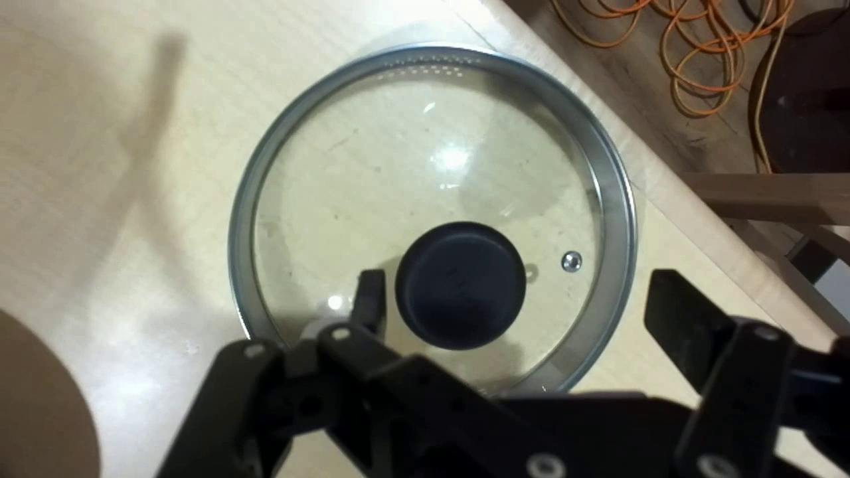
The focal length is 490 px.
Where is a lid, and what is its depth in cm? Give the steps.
Location: (438, 141)
Opposite edges: (247, 165), (634, 254)
Span in the image = √((634 - 247)² + (254 - 165)²) = 397 px
True span ≈ 21.7 cm
Distance from the camera = focal length · true span / span in the image = 490 · 21.7 / 397 = 26.8 cm
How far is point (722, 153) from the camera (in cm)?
120.8
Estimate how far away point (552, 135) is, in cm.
28.1
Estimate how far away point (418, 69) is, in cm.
26.6
